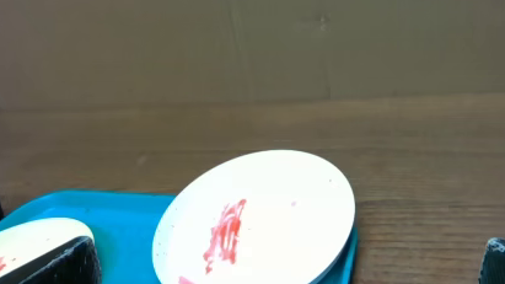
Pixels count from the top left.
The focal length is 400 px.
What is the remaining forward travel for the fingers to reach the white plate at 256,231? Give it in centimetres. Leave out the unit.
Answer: 21.6
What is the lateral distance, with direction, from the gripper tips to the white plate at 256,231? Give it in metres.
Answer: 0.030 to the left
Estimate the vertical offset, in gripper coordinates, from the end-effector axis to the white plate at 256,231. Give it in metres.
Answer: 0.181 down
